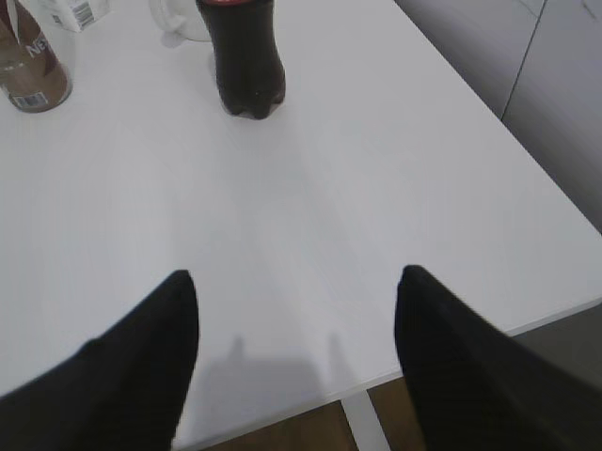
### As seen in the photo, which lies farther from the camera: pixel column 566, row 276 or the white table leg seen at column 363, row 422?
Pixel column 566, row 276.

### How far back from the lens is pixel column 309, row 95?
437 millimetres.

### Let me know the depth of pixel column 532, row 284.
317 millimetres.

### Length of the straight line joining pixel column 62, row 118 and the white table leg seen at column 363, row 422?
369 millimetres.

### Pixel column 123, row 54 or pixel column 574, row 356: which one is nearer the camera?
Pixel column 574, row 356.

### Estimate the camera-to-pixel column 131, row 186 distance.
382 millimetres.

